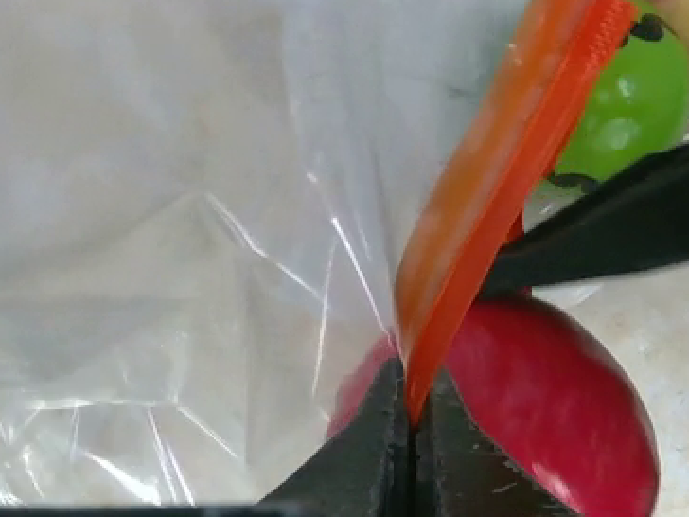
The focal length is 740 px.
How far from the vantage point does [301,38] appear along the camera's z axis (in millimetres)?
335

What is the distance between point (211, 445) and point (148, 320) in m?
0.065

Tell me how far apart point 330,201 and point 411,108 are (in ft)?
0.182

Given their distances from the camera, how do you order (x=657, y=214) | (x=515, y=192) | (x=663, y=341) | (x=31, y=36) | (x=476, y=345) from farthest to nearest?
1. (x=663, y=341)
2. (x=31, y=36)
3. (x=476, y=345)
4. (x=657, y=214)
5. (x=515, y=192)

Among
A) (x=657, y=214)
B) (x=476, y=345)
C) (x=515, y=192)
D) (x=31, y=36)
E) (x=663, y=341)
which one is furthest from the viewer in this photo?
(x=663, y=341)

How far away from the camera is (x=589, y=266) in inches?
5.93

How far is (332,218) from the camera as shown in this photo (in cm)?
34.1

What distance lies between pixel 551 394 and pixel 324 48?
0.223 metres

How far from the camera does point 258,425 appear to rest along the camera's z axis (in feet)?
1.141

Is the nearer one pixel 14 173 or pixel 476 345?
pixel 476 345

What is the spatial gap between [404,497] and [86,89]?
0.293 m

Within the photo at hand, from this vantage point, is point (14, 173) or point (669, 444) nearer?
point (14, 173)

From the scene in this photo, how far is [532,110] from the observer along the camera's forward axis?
115mm

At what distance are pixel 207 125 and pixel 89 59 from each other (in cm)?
5.5

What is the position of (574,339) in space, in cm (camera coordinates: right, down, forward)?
(5.3, 1.9, 16.7)

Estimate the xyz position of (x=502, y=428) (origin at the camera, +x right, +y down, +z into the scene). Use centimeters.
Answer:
(3.3, 3.5, 15.0)

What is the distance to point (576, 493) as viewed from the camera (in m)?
0.149

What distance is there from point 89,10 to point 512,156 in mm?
266

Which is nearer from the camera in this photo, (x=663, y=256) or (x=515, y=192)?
(x=515, y=192)

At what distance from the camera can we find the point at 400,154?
1.094 feet

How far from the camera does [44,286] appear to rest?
1.102 feet

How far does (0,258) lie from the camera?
33.4cm

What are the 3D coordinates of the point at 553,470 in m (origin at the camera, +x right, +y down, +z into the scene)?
(0.043, 0.044, 0.149)
